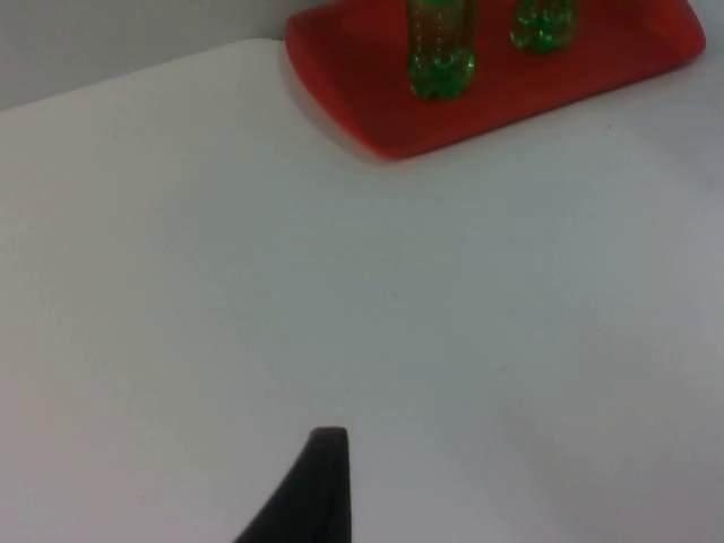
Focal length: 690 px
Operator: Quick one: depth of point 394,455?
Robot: Roughly 0.429 meters.
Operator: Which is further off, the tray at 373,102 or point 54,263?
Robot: The tray at 373,102.
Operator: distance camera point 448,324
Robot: Roughly 0.489 meters.
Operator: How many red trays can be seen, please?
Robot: There is one red tray in view.
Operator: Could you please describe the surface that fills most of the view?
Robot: It is a plain, smooth white surface, like a tabletop.
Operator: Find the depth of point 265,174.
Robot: Roughly 0.603 meters.
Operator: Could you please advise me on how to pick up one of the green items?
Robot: Grip it gently around its sides so that the thin, see-through plastic isn't crushed.
